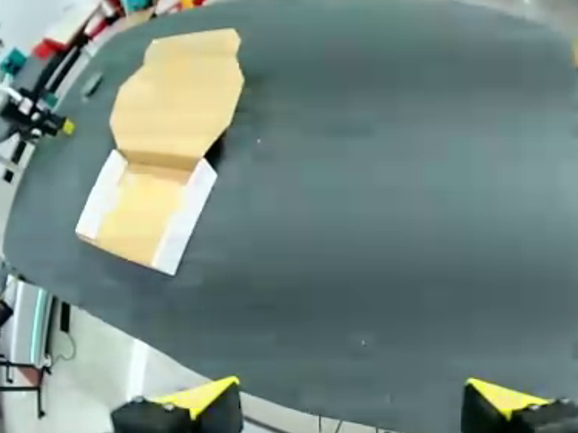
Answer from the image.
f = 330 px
- Roughly how far is pixel (415, 127) from pixel (147, 313) in the actual scene (m)? No need to be exact. Answer in JSON.
- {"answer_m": 0.42}
- Let me know the depth of pixel (182, 137). (Unit: m) No need to be exact. Answer in JSON.
- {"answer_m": 0.40}
- how far away is pixel (304, 279) from the camera in this shot
(Unit: m) No need to be exact. Answer in JSON.
- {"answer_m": 0.34}
- How far away does pixel (147, 313) sit from the point where this was shot (m)? No need to be exact. Answer in JSON.
- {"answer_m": 0.38}
- What is the true 3D distance from pixel (244, 231) to pixel (520, 165) (m)? No need to be exact. Answer in JSON.
- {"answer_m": 0.34}
- What is the Euclidean distance between pixel (182, 137) and pixel (304, 279) (m)? No need to be exact. Answer in JSON.
- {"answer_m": 0.24}
- Looking at this photo, is pixel (558, 353) farther from the camera than pixel (415, 127)? Answer in JSON.
- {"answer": false}
